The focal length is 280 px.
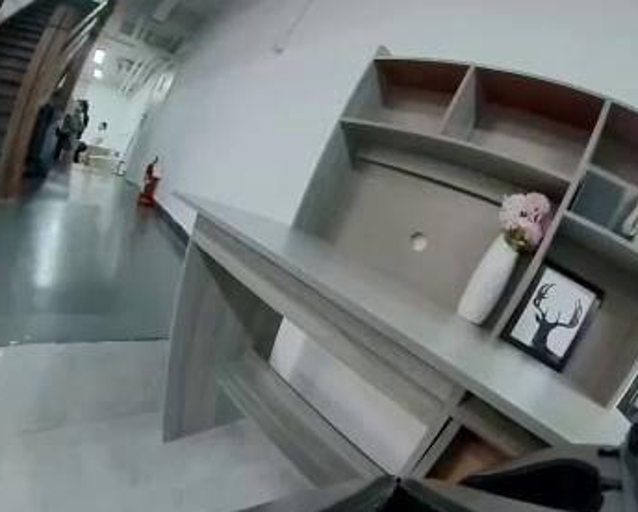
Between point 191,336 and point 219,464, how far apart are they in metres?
0.41

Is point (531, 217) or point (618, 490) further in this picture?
point (531, 217)

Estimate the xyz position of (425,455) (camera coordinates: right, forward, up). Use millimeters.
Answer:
(96, 207, -189)

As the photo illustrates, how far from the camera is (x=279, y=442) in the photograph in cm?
56.7

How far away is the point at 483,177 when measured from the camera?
62.2cm

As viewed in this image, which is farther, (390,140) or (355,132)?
(355,132)

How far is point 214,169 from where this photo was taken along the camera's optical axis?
5.921ft

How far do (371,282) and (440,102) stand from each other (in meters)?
0.63

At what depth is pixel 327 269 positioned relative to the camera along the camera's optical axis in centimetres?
38.3

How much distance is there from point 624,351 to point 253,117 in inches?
72.01

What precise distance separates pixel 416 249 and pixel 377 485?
27.31 inches

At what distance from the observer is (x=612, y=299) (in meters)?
0.38

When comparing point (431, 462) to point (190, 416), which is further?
point (190, 416)

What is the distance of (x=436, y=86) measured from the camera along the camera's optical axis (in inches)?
29.09

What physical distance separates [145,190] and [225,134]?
1.45 meters

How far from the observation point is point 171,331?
2.230 feet

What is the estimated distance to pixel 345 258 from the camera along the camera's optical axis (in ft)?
2.13

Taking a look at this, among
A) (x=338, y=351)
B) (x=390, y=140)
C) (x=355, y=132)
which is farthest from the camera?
(x=355, y=132)

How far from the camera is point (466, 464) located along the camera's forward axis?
21.7cm

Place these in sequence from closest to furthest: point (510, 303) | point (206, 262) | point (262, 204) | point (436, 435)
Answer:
point (436, 435) → point (510, 303) → point (206, 262) → point (262, 204)

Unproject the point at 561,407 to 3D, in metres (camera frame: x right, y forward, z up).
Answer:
(0.247, 0.187, -0.144)

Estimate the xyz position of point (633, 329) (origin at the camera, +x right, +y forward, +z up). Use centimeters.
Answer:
(61.4, 32.5, -9.8)

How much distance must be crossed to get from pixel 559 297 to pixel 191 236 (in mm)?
805
